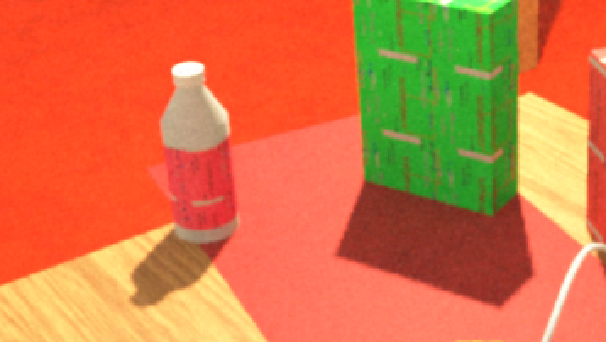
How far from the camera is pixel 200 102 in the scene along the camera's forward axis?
1.35 m

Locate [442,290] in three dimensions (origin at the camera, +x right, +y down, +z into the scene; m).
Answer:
(0.132, 0.112, 1.299)

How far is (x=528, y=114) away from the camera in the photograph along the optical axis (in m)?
1.61

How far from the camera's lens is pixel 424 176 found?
56.86 inches

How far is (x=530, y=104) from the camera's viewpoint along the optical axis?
163.4 centimetres

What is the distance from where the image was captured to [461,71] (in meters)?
1.35

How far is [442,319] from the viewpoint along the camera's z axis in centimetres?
125.7

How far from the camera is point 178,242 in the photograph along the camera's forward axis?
141.4 centimetres

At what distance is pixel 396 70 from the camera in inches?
55.29

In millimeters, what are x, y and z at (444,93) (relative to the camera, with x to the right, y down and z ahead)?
(142, -77, 1380)
